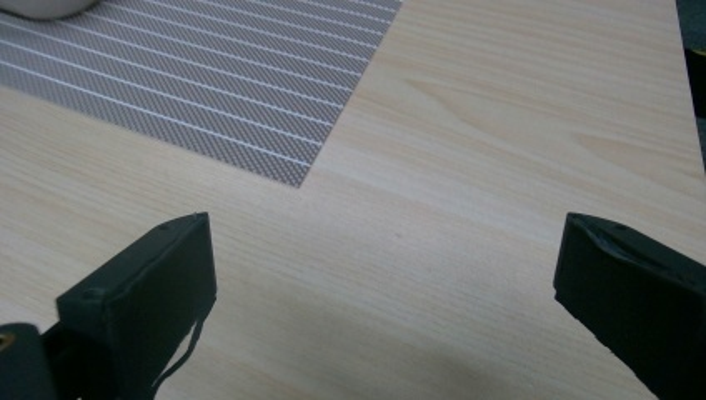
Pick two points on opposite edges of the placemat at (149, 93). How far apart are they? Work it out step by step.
True size ≈ 15.8 cm
Edge pixels: (27, 93), (352, 93)
Size in pixels = 352 - 27 = 325 px
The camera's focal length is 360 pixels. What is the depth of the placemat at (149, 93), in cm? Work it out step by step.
Distance = focal length × true size / size in pixels = 360 × 15.8 / 325 = 17.5 cm
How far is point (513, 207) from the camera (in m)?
0.151
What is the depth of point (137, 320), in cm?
6.1
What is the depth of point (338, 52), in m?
0.199
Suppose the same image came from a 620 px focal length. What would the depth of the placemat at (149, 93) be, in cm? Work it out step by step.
Distance = focal length × true size / size in pixels = 620 × 15.8 / 325 = 30.1 cm
